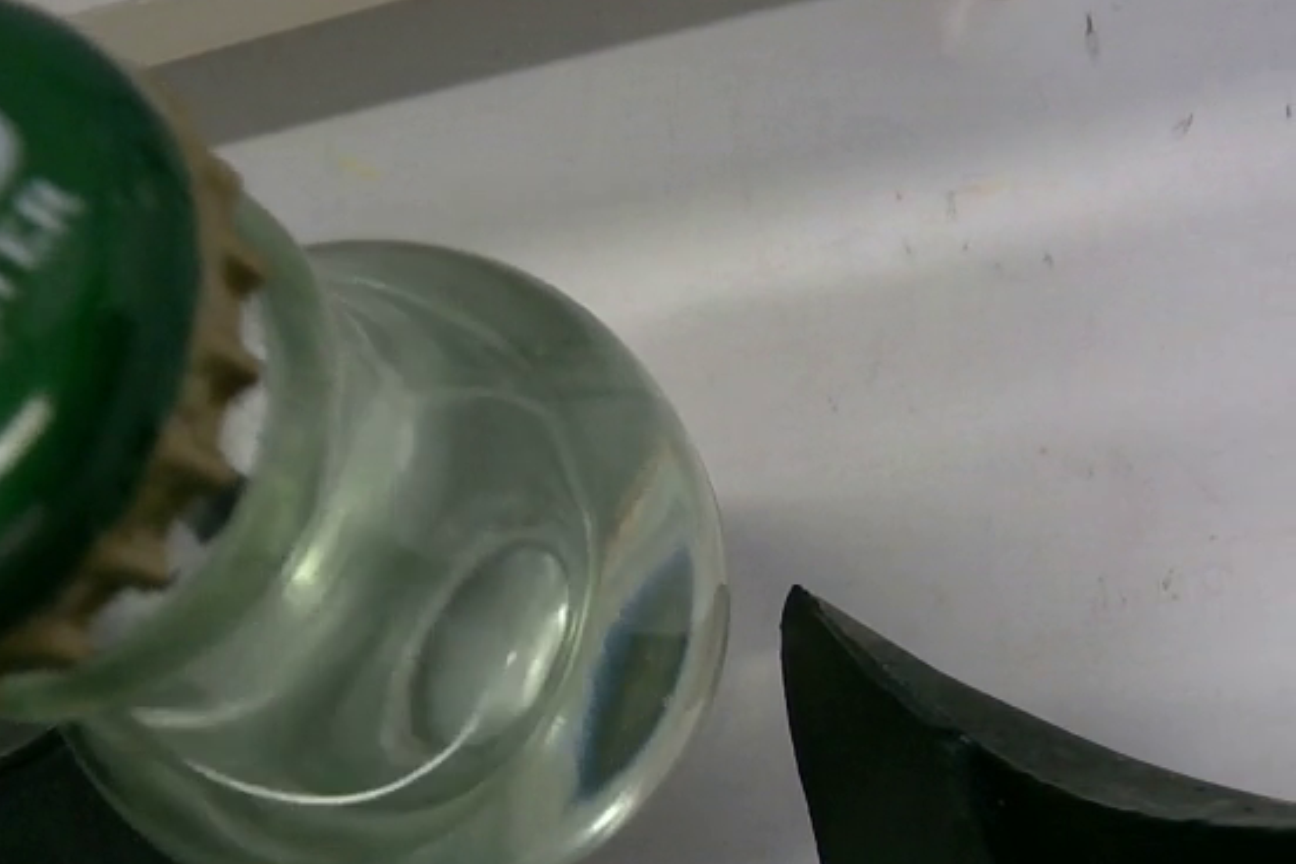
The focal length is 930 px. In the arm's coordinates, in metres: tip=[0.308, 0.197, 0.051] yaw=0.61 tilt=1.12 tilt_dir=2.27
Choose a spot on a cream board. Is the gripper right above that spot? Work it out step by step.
Cream board: pixel (160, 3)
Spot straight below the gripper: (579, 643)
Offset right in the image ≈ -0.068 m
Offset up in the image ≈ 0.114 m
Image right, in the arm's axes = (cos(yaw), sin(yaw)) = (cos(0.61), sin(0.61)) = (0.820, 0.573)
Image up, in the arm's axes = (-sin(yaw), cos(yaw)) = (-0.573, 0.820)
Move = offset right × image right + offset up × image up = -0.068 × (0.820, 0.573) + 0.114 × (-0.573, 0.820) = (-0.121, 0.055) m
New position = tip + move = (0.308, 0.197) + (-0.121, 0.055) = (0.187, 0.252) m
Distance to move = √((-0.121)² + 0.055²) = 0.133 m
Lined up (within 0.02 m)? 0.133 ≥ 0.02, so no
